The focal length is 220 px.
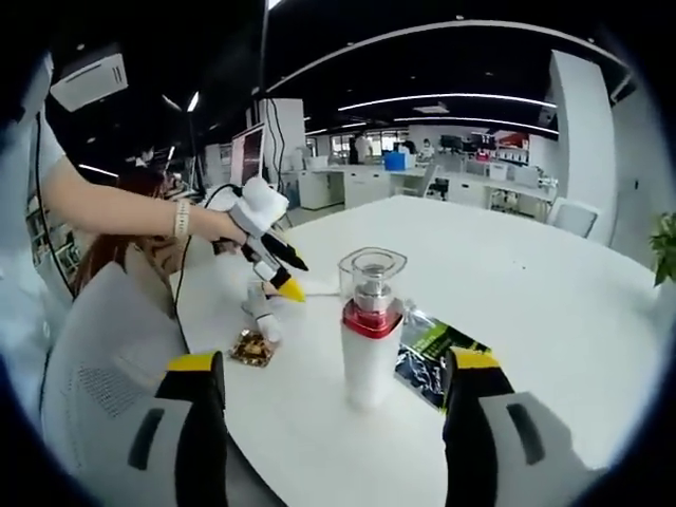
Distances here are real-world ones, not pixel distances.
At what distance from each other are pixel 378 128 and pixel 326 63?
2423mm

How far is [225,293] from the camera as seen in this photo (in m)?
0.413

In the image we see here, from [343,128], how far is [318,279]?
5414mm

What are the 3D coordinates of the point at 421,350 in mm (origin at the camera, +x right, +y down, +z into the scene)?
(109, 121, 247)

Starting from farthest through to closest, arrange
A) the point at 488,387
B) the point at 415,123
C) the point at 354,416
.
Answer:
1. the point at 415,123
2. the point at 354,416
3. the point at 488,387

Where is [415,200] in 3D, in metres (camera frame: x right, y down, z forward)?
(0.401, -0.268, 1.044)

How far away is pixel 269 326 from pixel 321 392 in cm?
11.6

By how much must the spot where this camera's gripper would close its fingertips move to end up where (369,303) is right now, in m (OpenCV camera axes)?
(0.011, -0.023, 0.013)

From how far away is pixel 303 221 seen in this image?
3.220 metres

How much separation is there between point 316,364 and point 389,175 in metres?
2.621

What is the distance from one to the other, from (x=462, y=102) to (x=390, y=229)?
500.3 centimetres

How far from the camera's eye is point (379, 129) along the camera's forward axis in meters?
4.773

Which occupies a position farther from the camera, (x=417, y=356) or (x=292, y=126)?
(x=292, y=126)

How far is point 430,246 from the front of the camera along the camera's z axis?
533 mm

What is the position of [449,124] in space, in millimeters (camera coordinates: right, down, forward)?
(2685, -3052, 4100)

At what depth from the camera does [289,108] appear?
12.620ft

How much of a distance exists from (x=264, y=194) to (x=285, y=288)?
5.40 inches

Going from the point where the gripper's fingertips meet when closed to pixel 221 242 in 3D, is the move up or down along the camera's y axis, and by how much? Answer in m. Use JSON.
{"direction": "up", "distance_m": 0.073}

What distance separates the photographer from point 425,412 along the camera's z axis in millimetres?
173

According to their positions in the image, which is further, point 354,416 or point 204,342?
point 204,342

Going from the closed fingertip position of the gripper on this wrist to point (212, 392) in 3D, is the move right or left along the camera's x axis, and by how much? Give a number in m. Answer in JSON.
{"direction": "left", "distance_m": 0.059}

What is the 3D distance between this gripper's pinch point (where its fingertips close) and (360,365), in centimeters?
4.5

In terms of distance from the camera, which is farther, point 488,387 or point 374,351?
point 374,351

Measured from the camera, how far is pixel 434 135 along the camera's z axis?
4304 mm

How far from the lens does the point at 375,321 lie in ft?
0.458

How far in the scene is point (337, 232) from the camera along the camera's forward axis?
2.206 feet

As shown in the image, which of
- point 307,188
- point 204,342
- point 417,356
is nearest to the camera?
point 417,356
